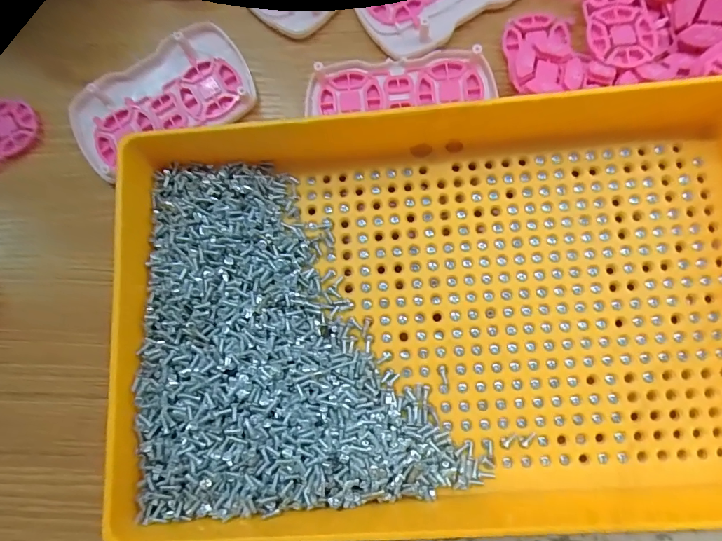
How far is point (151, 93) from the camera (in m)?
0.200
